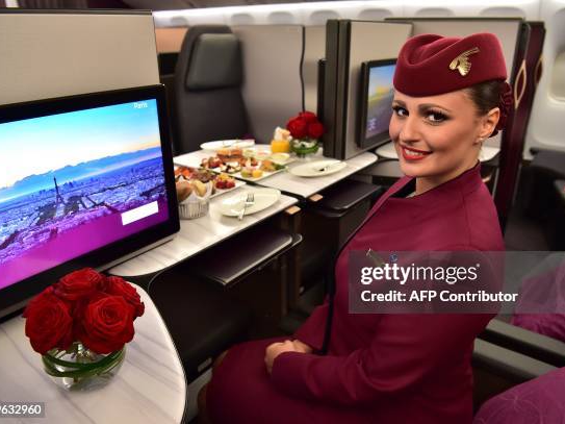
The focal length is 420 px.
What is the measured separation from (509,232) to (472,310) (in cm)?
288

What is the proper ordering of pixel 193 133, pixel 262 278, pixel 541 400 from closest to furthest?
pixel 541 400
pixel 262 278
pixel 193 133

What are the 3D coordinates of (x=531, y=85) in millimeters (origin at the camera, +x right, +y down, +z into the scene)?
(1581, -800, 2641)

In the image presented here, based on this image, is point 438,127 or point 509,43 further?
point 509,43

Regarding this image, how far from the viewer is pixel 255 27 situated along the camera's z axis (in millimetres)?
2983

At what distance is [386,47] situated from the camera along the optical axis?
2367 mm

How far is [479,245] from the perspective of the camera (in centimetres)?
86

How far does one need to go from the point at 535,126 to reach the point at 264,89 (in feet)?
9.74

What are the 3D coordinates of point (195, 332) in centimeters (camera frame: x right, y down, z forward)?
(-31, 43, 151)

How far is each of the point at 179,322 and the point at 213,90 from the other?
6.54ft

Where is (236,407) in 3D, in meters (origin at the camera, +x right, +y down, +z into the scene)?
(-0.12, 0.53, 1.14)

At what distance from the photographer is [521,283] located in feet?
5.00

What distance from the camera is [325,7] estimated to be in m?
4.85

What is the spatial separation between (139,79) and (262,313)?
1.17 m

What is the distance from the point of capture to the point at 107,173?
1174 millimetres

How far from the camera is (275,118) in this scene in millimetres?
3142

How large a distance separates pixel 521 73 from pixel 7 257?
8.94 feet

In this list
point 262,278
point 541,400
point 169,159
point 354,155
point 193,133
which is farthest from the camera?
point 193,133

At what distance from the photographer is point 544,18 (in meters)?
3.77

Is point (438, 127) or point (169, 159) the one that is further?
point (169, 159)

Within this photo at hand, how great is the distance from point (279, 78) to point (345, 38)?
1.02 meters

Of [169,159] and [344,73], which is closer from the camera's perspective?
[169,159]

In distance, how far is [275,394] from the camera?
3.64 ft
